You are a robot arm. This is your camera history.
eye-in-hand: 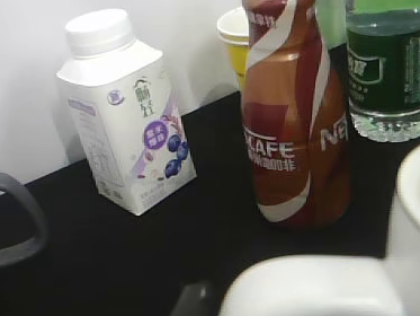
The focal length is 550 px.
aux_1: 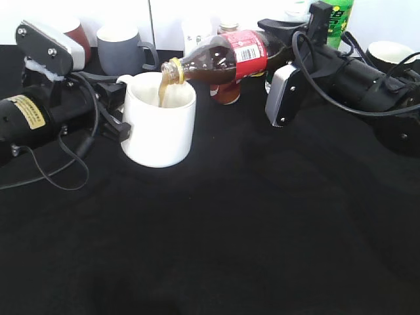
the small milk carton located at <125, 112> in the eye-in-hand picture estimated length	124 mm.
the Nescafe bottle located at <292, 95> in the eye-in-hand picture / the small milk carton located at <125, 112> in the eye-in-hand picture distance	106 mm.
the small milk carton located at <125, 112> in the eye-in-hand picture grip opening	67 mm.
